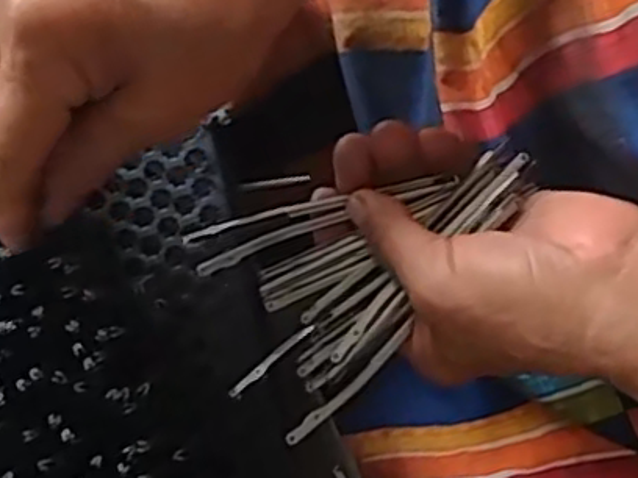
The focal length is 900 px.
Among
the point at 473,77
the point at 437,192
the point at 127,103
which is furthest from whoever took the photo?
the point at 473,77

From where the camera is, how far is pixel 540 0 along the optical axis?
33.4 cm

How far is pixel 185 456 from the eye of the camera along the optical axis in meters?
0.31

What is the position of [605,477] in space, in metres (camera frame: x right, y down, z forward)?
(0.134, 0.112, 0.417)

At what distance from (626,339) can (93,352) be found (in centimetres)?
17.6

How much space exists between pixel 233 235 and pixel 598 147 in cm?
13.9

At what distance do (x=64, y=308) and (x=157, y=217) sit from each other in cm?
6.6

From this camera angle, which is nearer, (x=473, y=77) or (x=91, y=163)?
(x=91, y=163)

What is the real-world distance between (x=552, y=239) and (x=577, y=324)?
0.03 m

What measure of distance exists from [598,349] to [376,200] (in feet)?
0.32

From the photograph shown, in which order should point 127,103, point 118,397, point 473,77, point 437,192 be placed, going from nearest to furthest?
1. point 127,103
2. point 118,397
3. point 437,192
4. point 473,77

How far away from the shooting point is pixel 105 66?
0.26 metres

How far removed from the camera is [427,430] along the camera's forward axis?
0.52 meters

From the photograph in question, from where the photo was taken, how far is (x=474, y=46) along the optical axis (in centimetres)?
41.3

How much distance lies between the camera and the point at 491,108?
15.90 inches

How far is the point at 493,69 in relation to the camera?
15.18 inches

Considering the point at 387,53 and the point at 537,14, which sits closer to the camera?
the point at 537,14

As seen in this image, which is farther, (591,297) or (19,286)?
(19,286)

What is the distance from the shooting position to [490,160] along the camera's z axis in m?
0.34

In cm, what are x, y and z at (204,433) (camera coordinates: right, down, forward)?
(-4.0, 6.8, 31.5)

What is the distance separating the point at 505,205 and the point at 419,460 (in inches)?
8.83

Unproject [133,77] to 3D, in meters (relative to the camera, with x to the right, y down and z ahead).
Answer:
(-0.055, -0.048, 0.267)

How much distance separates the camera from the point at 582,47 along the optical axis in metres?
0.31
